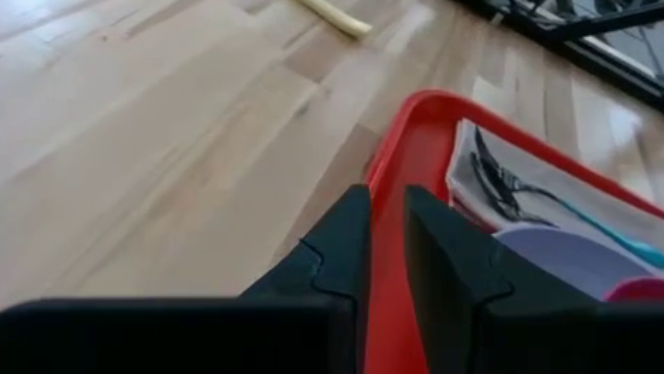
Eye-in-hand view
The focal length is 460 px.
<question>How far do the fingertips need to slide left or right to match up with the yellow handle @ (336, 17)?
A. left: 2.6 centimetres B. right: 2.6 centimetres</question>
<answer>A</answer>
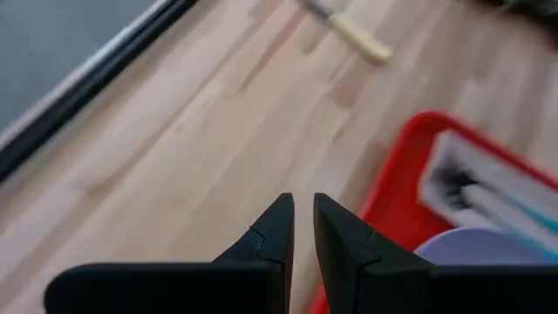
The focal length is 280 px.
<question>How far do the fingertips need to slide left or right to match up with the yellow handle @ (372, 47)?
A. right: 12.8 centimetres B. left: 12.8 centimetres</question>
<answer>A</answer>
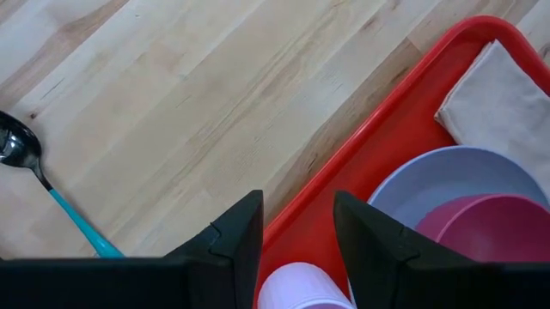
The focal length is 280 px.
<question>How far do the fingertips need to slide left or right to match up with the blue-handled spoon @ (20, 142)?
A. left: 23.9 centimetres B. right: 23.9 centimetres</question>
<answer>A</answer>
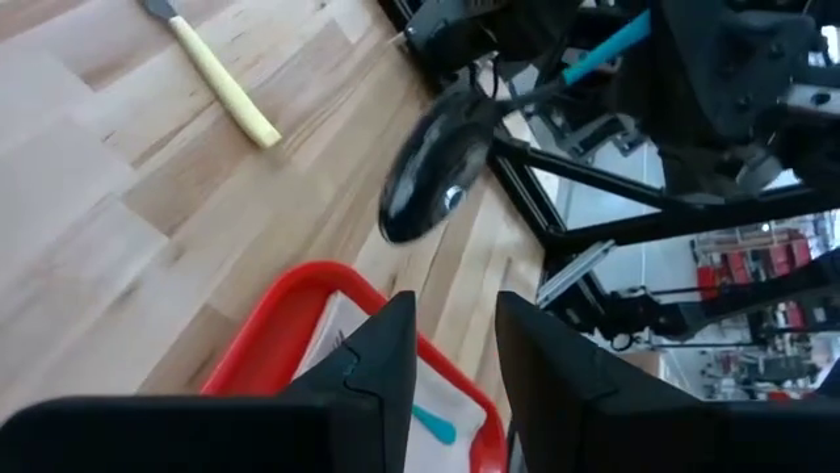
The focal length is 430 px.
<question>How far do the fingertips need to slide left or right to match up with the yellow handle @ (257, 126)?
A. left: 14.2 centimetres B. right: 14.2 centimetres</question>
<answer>A</answer>
